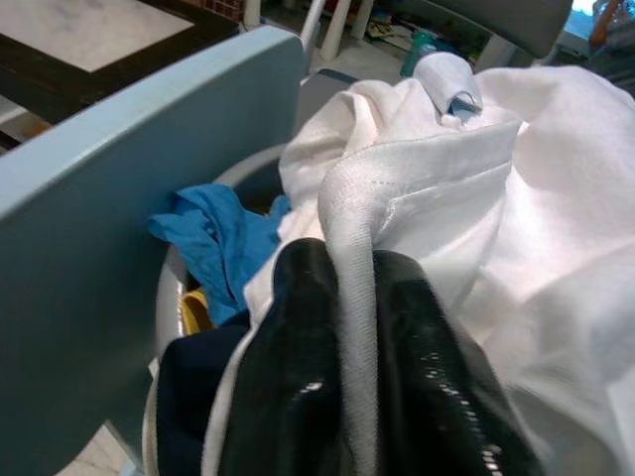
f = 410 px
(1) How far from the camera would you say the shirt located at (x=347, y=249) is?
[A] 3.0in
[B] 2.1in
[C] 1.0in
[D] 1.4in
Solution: [A] 3.0in
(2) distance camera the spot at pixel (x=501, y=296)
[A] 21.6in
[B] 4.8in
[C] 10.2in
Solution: [B] 4.8in
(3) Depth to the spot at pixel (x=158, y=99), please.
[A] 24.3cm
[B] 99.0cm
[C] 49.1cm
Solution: [A] 24.3cm
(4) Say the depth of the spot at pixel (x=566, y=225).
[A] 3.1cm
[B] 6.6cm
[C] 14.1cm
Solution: [C] 14.1cm
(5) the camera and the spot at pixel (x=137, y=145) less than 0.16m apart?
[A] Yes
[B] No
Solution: [B] No
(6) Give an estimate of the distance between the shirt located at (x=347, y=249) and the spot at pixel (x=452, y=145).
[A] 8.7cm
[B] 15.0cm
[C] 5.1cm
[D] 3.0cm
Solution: [C] 5.1cm
